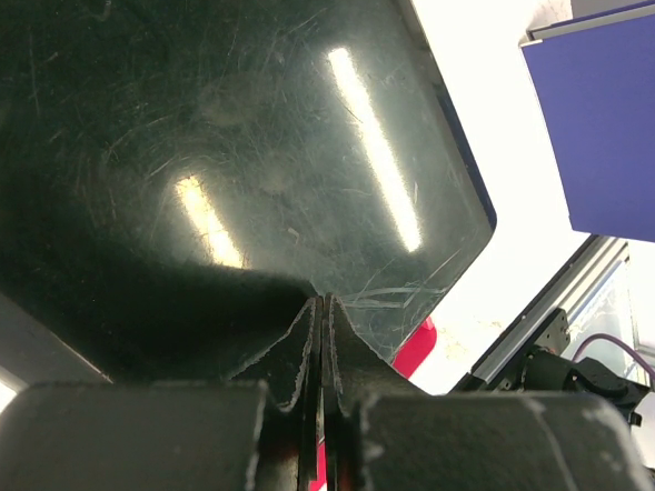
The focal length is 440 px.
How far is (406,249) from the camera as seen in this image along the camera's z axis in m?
0.178

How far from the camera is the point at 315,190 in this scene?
0.154 metres

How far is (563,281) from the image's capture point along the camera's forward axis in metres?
0.628

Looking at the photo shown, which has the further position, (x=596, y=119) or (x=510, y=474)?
(x=596, y=119)

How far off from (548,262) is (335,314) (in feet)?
1.842

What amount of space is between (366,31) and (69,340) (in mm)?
141

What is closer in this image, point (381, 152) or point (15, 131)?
point (15, 131)

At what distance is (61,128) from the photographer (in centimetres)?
11.1

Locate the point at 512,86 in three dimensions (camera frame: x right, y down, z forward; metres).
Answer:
(0.206, -0.178, 0.485)

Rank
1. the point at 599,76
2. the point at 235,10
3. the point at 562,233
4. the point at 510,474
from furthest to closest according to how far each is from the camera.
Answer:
1. the point at 562,233
2. the point at 599,76
3. the point at 235,10
4. the point at 510,474

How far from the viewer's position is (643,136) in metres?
0.455

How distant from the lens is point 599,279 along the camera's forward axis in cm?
67.7

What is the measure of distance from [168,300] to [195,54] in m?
0.073

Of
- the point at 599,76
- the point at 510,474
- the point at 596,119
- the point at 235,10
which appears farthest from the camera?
the point at 596,119

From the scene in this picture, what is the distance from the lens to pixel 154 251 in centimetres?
12.8

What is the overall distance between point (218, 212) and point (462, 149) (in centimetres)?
11.5

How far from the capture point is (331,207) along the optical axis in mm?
158

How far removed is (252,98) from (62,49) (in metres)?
0.052

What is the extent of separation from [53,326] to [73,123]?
5.5 centimetres

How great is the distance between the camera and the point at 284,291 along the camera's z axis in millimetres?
151

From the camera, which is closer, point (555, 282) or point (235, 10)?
point (235, 10)

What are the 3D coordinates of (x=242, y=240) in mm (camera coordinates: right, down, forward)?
(-27, -2, 142)

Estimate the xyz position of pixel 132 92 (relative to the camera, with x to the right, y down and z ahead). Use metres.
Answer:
(-0.054, -0.042, 0.119)
